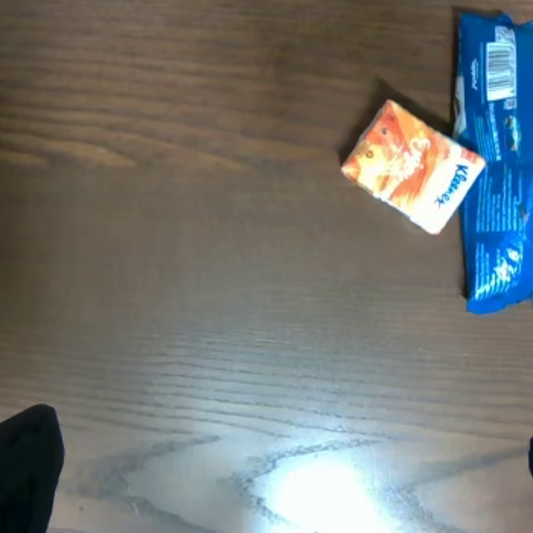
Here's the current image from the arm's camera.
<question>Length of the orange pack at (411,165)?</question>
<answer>My estimate is 7.3 cm.</answer>
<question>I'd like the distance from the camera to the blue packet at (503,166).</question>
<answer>29.8 cm, roughly.</answer>
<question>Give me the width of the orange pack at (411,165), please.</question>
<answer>Looks like 5.1 cm.</answer>
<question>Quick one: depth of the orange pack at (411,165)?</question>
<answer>Close to 29.9 cm.</answer>
